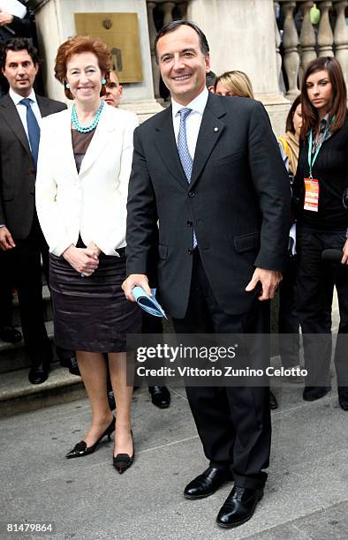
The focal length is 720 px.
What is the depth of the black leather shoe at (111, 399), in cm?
478.9
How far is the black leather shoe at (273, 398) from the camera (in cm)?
467.6
